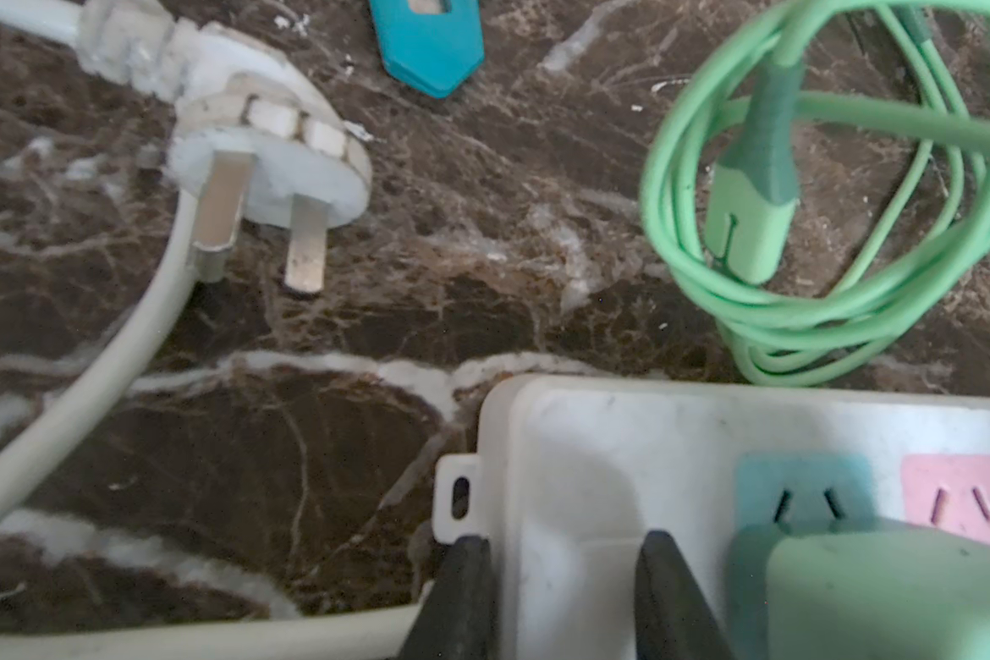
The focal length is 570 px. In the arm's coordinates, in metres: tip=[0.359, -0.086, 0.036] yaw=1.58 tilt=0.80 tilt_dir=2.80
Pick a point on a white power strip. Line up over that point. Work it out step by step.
White power strip: pixel (597, 462)
Spot straight below the gripper: (553, 575)
Error right in the picture ≈ 0.007 m
Error up in the picture ≈ 0.016 m
Picture right, in the arm's axes = (cos(yaw), sin(yaw)) = (cos(1.58), sin(1.58)) = (-0.009, 1.000)
Picture up, in the arm's axes = (-sin(yaw), cos(yaw)) = (-1.000, -0.009)
Move = error right × picture right + error up × picture up = 0.007 × (-0.009, 1.000) + 0.016 × (-1.000, -0.009) = (-0.016, 0.007) m
Goal = tip + move = (0.359, -0.086) + (-0.016, 0.007) = (0.343, -0.079) m
Distance to move = √((-0.016)² + 0.007²) = 0.017 m
Lined up before moving (within 0.02 m)? 0.017 < 0.02, so yes
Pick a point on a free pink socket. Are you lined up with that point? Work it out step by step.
Free pink socket: pixel (959, 486)
Spot straight below the gripper: (553, 575)
Error right in the picture ≈ 0.093 m
Error up in the picture ≈ 0.009 m
Picture right, in the arm's axes = (cos(yaw), sin(yaw)) = (cos(1.58), sin(1.58)) = (-0.009, 1.000)
Picture up, in the arm's axes = (-sin(yaw), cos(yaw)) = (-1.000, -0.009)
Move = error right × picture right + error up × picture up = 0.093 × (-0.009, 1.000) + 0.009 × (-1.000, -0.009) = (-0.010, 0.093) m
Goal = tip + move = (0.359, -0.086) + (-0.010, 0.093) = (0.349, 0.007) m
Distance to move = √((-0.010)² + 0.093²) = 0.094 m
Lined up (within 0.02 m)? 0.094 ≥ 0.02, so no
